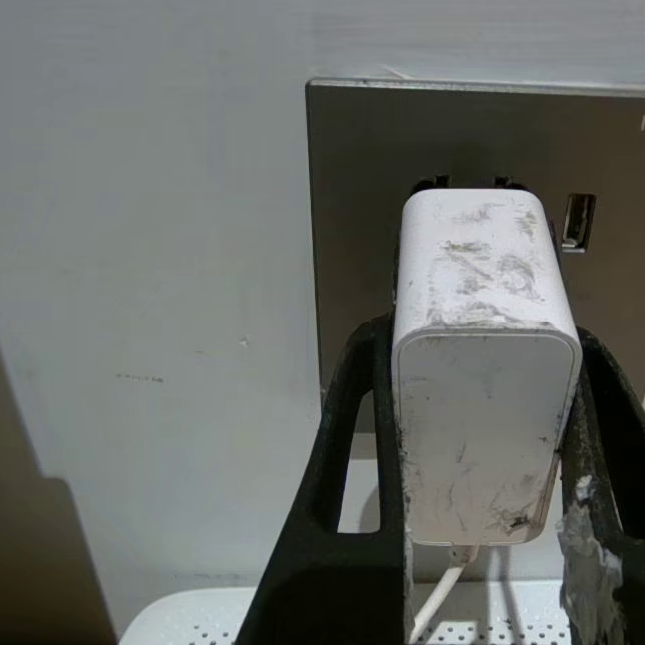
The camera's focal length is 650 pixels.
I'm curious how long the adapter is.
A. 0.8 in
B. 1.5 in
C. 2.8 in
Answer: C
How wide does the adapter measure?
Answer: 1.2 in
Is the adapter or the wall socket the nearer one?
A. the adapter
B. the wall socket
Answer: A
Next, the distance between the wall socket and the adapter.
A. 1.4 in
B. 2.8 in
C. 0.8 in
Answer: B
